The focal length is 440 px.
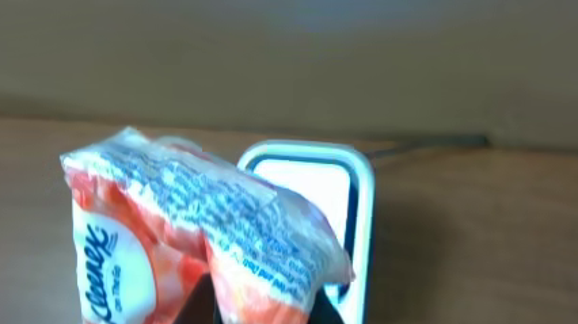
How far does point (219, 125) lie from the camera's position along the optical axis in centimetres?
40.9

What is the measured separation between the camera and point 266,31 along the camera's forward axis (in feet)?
0.936

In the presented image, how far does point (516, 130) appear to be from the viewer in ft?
1.075

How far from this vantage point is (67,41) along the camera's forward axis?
1.107 feet

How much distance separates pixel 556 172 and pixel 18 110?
518mm

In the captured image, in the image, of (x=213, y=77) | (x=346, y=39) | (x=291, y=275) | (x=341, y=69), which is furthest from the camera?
(x=213, y=77)

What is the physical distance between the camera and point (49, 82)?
1.317ft

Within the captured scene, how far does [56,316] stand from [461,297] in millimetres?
310

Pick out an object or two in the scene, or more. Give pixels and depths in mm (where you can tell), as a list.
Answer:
- white scanner [346, 185]: 266 mm
- tissue packet [189, 256]

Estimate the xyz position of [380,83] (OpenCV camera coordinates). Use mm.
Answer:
(64, -55, 310)

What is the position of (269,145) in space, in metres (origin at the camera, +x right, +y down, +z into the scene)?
(-0.013, -0.011, 0.286)

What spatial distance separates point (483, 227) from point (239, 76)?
20.8cm

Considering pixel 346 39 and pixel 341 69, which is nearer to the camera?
pixel 346 39

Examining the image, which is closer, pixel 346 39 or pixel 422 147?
pixel 346 39

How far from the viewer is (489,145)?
1.141 ft

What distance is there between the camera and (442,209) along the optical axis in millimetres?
332

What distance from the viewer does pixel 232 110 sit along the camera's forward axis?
38.3 cm

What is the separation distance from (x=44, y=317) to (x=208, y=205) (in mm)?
352
